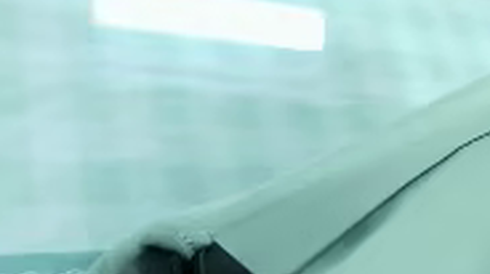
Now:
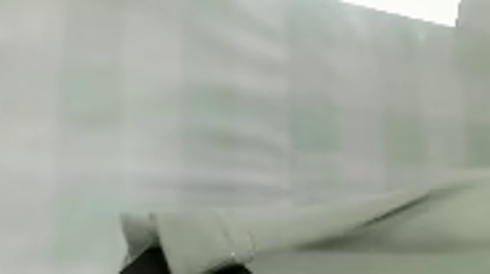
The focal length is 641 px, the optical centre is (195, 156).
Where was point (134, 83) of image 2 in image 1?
out of view
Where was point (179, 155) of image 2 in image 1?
out of view
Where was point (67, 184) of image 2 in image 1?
out of view
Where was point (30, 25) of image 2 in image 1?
out of view
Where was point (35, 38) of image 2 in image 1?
out of view
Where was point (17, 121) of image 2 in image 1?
out of view
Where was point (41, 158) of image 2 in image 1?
out of view
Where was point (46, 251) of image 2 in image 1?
out of view
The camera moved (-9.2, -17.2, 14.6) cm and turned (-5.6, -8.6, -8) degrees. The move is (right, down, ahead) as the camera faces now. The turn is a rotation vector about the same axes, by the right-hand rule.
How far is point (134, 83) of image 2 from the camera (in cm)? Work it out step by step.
In image 1: out of view, so can't triangulate
Depth by eye: about 39.3 cm
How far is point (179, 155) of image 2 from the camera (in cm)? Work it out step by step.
In image 1: out of view, so can't triangulate
Depth by eye: about 39.2 cm
